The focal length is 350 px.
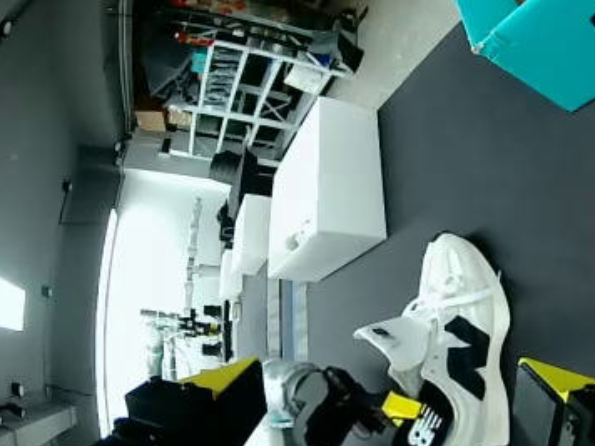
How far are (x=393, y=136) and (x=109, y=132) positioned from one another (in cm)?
507.7

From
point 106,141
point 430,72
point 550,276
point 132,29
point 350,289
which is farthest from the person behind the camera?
point 106,141

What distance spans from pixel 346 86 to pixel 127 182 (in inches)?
137.63

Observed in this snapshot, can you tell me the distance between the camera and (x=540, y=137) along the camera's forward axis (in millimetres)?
325

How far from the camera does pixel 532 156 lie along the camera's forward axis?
1.102 feet

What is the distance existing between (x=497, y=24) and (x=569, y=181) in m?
0.188

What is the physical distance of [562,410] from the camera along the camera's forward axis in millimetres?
58

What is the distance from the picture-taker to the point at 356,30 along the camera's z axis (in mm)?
3281

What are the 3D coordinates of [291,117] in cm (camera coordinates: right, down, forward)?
(-11.9, -136.9, 448.0)

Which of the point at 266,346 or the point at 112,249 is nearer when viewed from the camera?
the point at 266,346

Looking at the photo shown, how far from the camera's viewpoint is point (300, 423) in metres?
0.392

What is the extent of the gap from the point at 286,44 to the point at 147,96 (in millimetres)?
2338

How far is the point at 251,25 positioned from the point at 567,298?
3.432 m

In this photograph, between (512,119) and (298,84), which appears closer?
(512,119)

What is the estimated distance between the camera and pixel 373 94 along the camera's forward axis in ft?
8.772

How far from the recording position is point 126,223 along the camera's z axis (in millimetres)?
4679

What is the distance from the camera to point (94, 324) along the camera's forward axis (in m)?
4.057

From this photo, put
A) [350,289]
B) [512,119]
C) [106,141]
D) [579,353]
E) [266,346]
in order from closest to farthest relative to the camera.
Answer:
[579,353] < [512,119] < [350,289] < [266,346] < [106,141]

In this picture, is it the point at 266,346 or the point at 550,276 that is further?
the point at 266,346

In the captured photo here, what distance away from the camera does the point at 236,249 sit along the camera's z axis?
189.1cm

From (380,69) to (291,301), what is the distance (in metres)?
2.157

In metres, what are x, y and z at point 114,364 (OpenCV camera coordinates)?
(-2.618, 1.814, 4.051)

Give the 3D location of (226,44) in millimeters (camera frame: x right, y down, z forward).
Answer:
(-776, -1692, 3047)
